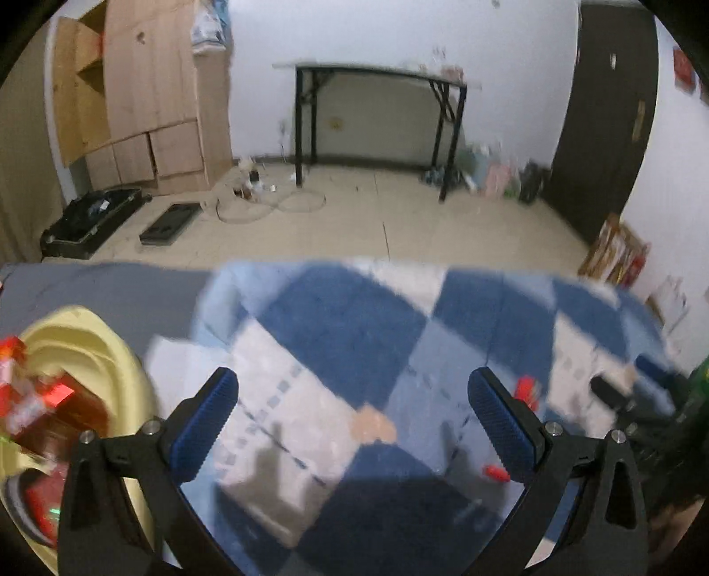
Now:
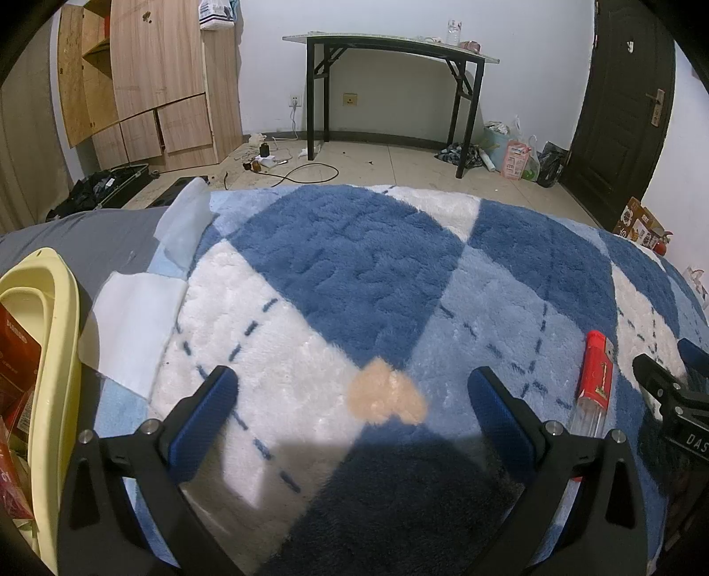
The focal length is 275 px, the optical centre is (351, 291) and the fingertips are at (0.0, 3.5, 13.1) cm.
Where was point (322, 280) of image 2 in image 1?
[328, 351]
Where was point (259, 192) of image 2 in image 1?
[273, 272]
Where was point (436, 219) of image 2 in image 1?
[408, 300]
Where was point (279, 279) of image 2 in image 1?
[298, 350]
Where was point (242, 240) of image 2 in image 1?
[268, 320]
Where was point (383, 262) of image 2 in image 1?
[369, 336]
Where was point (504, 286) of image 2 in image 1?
[455, 348]
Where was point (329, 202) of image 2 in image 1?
[329, 287]
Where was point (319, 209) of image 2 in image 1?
[322, 294]
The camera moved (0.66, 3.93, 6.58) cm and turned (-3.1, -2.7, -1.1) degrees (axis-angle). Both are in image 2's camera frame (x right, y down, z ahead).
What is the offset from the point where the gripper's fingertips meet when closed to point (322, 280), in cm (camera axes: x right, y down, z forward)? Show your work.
Same point in image 1: (328, 351)
Lens distortion: small
With the camera's turn undone = (328, 351) rotated by (3.1, 2.7, 1.1) degrees = (340, 335)
Disparity in y = 335 - 280 = 55 px
Pixels from centre = 335 - 291 = 44 px
Depth = (focal length * move down - pixels from centre * move ahead) / disparity = (275 * 3.93 - 44 * 6.58) / 55 = (1080.75 - 289.52) / 55 = 791.23 / 55 = 14.4 cm
Right of the camera = (x - centre x) * depth / focal length = (322 - 351) * 14.4 / 275 = -1.5 cm
Down from the camera = (y - centre y) * depth / focal length = (280 - 291) * 14.4 / 275 = -0.6 cm
Offset = (right, down, depth) - fingertips = (-1.5, -0.6, 14.4) - (0.0, 3.5, 13.1) = (-1.5, -4.1, 1.3) cm
Between the fingers? no
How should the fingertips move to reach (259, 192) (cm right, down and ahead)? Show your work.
Same point in image 1: (273, 272)
Lens distortion: too large to triangulate
Depth ~ 18.7 cm
Right of the camera ~ -6.9 cm
Down from the camera ~ -7.3 cm
Offset = (right, down, depth) - fingertips = (-6.9, -7.3, 18.7) - (0.0, 3.5, 13.1) = (-6.9, -10.8, 5.6) cm
Between the fingers? no
